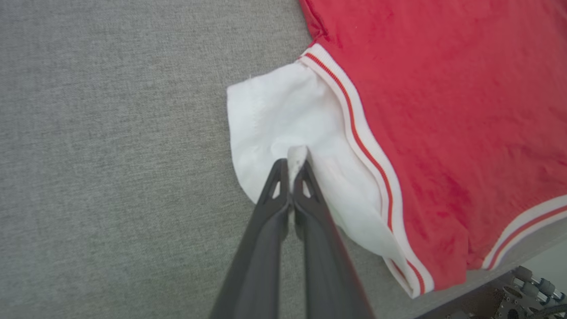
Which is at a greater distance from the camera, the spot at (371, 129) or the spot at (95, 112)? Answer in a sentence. The spot at (371, 129) is more distant.
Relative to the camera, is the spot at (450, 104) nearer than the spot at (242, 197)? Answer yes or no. No
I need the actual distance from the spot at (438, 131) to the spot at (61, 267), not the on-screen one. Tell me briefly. Best guess: 9.2 inches.
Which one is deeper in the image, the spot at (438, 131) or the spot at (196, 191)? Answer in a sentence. The spot at (438, 131) is the farther one.
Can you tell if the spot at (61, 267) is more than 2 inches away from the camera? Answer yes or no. Yes
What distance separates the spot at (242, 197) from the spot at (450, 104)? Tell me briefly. Somewhere around 6.3 inches.
